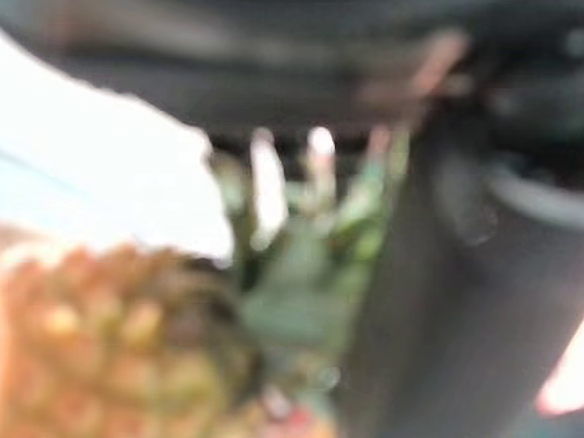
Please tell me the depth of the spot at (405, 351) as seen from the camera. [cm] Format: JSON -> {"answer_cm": 6.1}
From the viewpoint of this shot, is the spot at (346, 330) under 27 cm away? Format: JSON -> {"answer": true}
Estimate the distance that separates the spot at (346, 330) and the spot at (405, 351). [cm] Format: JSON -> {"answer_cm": 4.8}
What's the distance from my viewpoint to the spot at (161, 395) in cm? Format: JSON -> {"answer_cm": 10.0}
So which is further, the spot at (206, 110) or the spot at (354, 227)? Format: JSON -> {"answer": "spot at (354, 227)"}
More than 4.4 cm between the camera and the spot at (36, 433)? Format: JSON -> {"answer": true}
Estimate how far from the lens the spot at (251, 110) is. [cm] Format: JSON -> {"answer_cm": 6.4}
